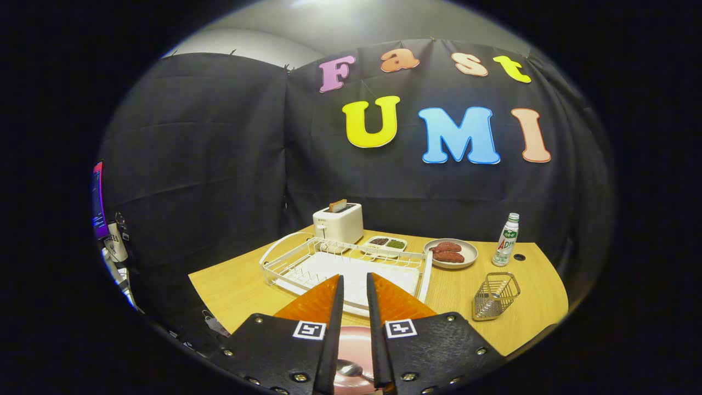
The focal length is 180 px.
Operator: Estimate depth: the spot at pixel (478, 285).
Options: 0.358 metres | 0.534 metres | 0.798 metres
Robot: 0.358 metres
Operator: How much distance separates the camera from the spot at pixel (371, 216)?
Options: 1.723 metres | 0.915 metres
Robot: 0.915 metres
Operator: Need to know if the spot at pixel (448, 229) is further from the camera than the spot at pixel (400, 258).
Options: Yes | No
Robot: Yes
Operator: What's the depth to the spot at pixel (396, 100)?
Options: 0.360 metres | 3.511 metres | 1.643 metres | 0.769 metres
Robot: 0.769 metres
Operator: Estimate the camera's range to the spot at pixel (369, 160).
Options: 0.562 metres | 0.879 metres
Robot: 0.879 metres
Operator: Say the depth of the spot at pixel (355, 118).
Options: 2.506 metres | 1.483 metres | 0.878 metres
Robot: 0.878 metres
